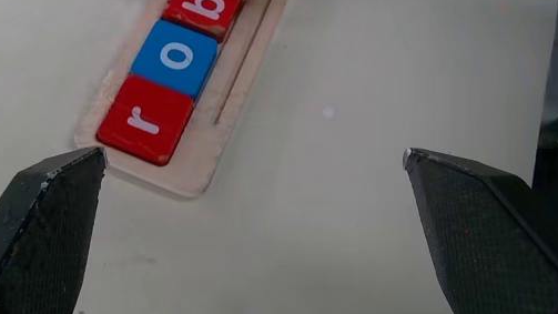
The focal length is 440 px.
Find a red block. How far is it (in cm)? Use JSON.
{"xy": [143, 124], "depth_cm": 17.2}
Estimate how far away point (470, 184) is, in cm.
7.6
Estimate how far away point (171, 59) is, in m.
0.183
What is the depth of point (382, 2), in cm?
21.7
